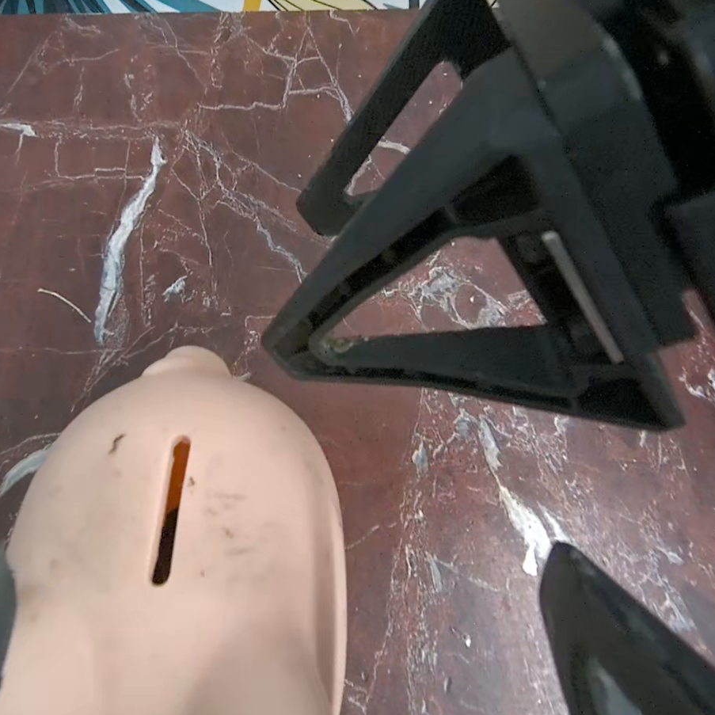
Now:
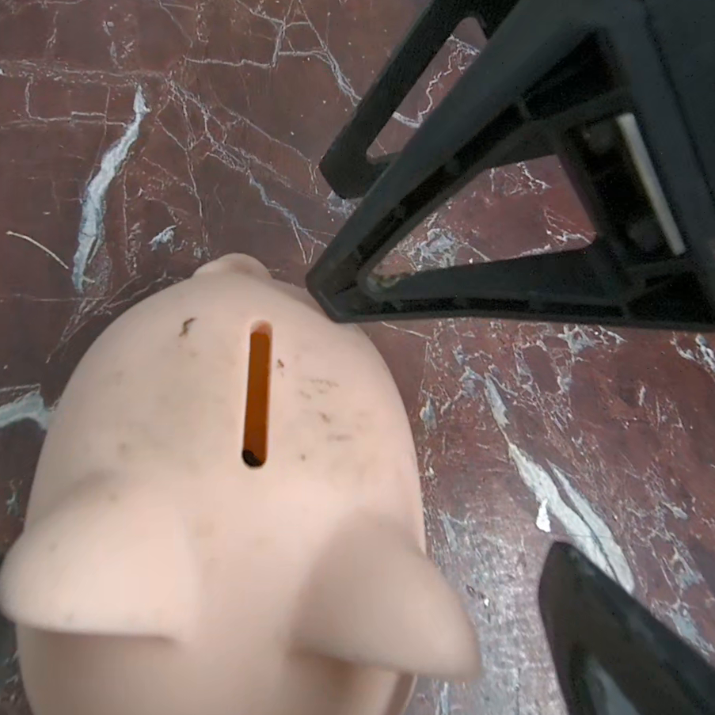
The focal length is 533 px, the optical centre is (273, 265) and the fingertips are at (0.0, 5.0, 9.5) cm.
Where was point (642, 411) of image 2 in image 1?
[643, 452]
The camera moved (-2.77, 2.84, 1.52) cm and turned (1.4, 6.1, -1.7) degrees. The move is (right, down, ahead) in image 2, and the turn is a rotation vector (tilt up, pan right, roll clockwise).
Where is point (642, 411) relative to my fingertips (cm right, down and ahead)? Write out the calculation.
Same point in image 1: (643, 452)
Lens distortion: small
Without the rotation = (643, 452) rotated by (-1.4, -6.1, 1.7) degrees = (562, 464)
Parallax in x = 562 - 642 = -80 px
Pixels from centre = 562 - 273 = 289 px
Depth = (focal length · move right - pixels from centre · move ahead) / parallax = (533 · (-2.77) - 289 · 1.52) / (-80) = (-1476.41 - 439.28) / (-80) = -1915.69 / (-80) = 23.9 cm
Right of the camera ≈ 16.5 cm
Down from the camera ≈ 6.2 cm
Offset = (right, down, depth) - fingertips = (16.5, 6.2, 23.9) - (0.0, 5.0, 9.5) = (16.5, 1.2, 14.4) cm
Between the fingers? no
